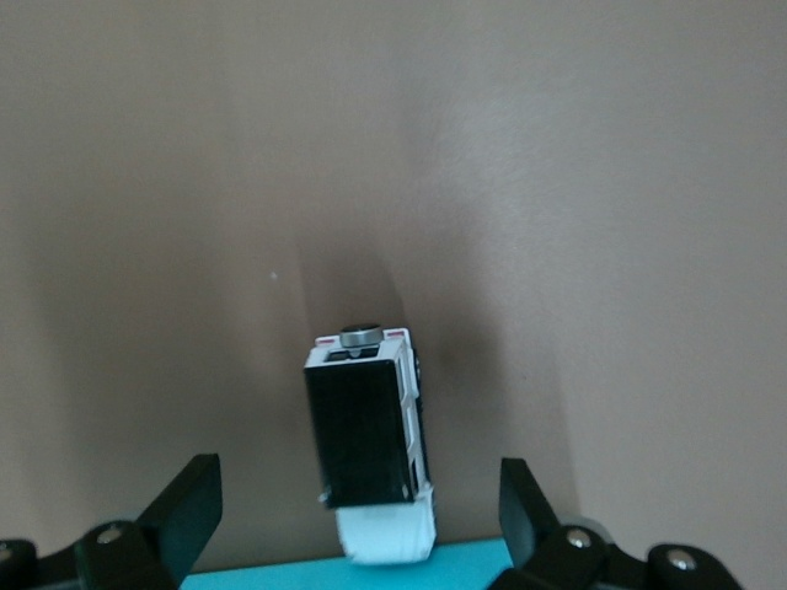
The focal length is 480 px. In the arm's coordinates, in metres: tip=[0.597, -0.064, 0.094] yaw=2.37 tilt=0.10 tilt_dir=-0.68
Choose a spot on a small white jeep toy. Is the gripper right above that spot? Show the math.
Small white jeep toy: pixel (365, 454)
Going straight down, the gripper lands at: (380, 422)
Gap right in the picture ≈ -0.007 m
Gap up in the picture ≈ -0.015 m
Picture right, in the arm's axes = (cos(yaw), sin(yaw)) = (cos(2.37), sin(2.37)) = (-0.717, 0.697)
Picture up, in the arm's axes = (-sin(yaw), cos(yaw)) = (-0.697, -0.717)
Move = gap right × picture right + gap up × picture up = -0.007 × (-0.717, 0.697) + (-0.015) × (-0.697, -0.717) = (0.015, 0.006) m
New position = tip + move = (0.597, -0.064) + (0.015, 0.006) = (0.612, -0.058) m
Length of the move = √(0.015² + 0.006²) = 0.016 m
Lined up (within 0.02 m)? 0.016 < 0.02, so yes
